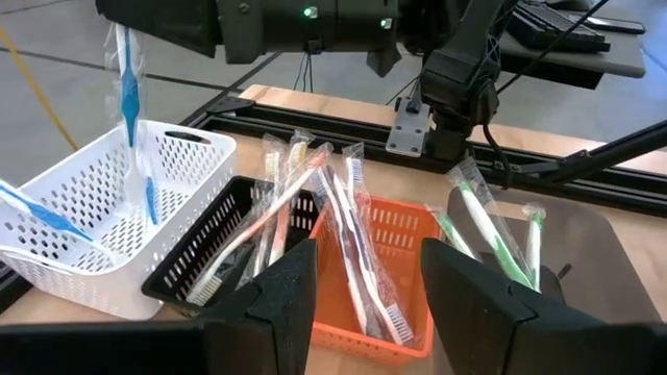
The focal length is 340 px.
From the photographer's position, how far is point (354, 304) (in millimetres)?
286

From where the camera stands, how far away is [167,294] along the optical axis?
0.276 m

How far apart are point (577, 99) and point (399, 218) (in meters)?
3.001

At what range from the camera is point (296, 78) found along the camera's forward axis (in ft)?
9.262

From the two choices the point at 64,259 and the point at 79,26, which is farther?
the point at 79,26

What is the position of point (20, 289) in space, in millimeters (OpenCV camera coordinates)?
(-287, 89, 304)

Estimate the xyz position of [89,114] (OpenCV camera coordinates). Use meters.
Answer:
(-1.708, -0.531, 2.310)

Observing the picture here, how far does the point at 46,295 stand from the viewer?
30.8cm

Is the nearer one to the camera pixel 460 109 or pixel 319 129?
pixel 460 109

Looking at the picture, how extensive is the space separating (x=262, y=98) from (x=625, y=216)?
57.4 cm

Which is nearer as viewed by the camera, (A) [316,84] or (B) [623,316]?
(B) [623,316]

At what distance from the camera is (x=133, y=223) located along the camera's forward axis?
1.234 feet

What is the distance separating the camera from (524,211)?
31.6cm

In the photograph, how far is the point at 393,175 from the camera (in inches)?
18.28

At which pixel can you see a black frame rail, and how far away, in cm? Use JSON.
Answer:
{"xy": [336, 132], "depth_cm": 53.3}

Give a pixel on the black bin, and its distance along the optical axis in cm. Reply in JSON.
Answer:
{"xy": [214, 224], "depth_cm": 33.4}

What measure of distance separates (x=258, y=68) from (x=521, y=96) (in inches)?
86.48

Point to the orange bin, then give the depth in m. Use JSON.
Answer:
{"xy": [401, 224], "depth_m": 0.343}

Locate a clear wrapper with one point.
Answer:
[127,89]

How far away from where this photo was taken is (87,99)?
247.2cm

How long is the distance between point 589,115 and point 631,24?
1.966m
